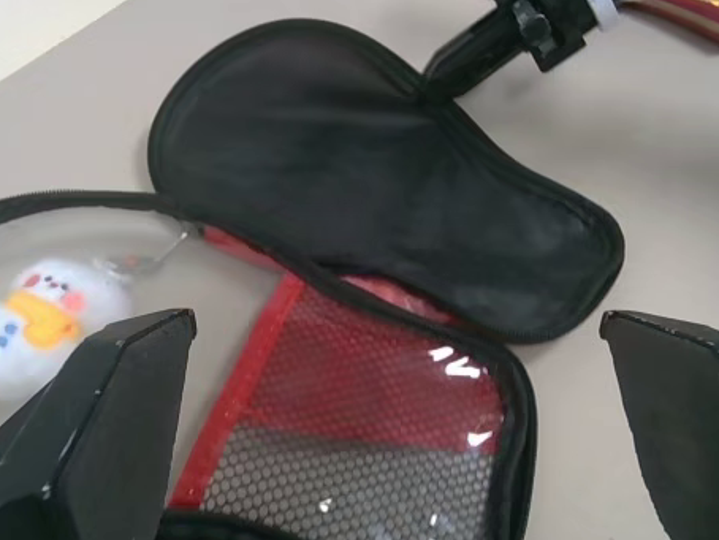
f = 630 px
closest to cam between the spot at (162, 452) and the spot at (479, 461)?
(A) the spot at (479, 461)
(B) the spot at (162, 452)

(B)

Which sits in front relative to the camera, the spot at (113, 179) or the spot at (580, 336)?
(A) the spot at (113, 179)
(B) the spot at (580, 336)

(B)

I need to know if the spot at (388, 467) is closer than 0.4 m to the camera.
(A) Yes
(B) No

(A)

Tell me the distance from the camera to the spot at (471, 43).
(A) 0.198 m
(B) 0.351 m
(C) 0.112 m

(B)

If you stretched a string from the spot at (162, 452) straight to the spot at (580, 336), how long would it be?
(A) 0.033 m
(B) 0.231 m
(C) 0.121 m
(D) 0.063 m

(B)

